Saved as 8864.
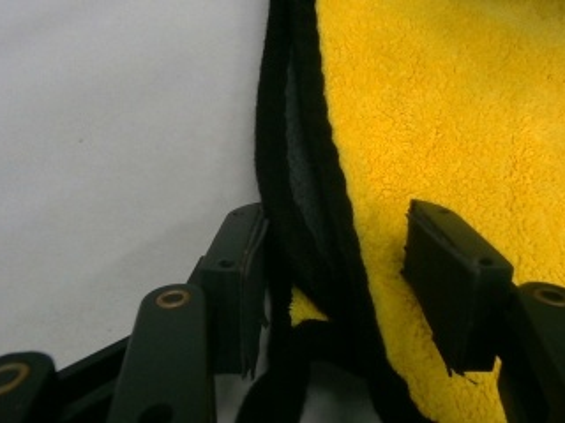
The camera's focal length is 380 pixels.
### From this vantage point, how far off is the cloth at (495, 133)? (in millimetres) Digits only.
129

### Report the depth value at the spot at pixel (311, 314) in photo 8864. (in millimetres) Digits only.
90

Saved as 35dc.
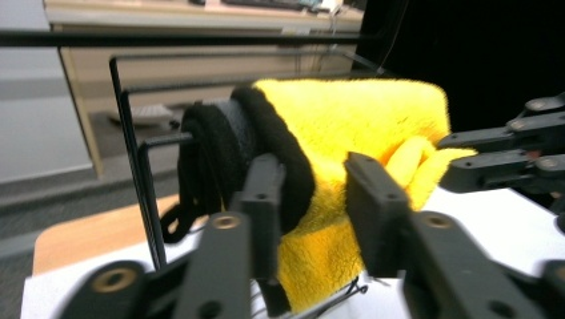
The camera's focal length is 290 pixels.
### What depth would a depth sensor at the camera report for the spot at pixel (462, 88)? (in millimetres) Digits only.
1347

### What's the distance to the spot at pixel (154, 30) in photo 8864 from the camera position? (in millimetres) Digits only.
147

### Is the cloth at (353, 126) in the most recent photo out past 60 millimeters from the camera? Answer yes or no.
yes

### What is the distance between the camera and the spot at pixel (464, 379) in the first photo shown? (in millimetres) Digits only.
87

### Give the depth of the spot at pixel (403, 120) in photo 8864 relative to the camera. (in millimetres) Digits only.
124

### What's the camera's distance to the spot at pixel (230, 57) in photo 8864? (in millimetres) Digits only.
146

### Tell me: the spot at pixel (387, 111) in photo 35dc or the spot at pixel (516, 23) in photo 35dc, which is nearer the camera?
spot at pixel (387, 111) in photo 35dc

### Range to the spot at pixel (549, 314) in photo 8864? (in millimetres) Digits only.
60

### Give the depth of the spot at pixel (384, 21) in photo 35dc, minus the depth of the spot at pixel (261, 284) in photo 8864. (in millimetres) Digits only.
1286

